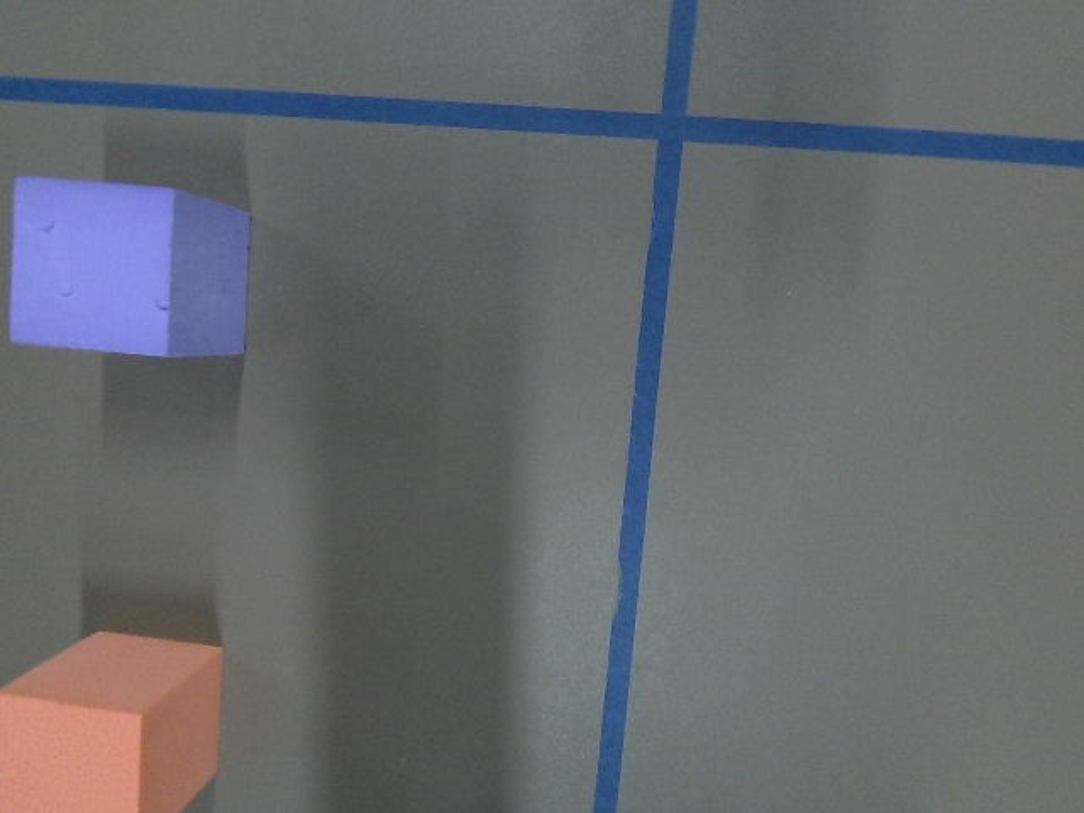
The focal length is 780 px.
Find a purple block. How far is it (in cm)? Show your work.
Location: (122, 266)
Edges: (123, 353), (135, 186)
Size in the image = √((135 − 123)² + (353 − 186)²) = 167 px
Actual size ≈ 5.9 cm
Depth = focal length × actual size / size in the image = 780 × 5.9 / 167 = 27.6 cm
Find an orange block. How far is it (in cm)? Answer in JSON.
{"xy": [107, 727], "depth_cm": 29.3}
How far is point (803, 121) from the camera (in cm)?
31.0
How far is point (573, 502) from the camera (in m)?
0.333
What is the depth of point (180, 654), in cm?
34.2
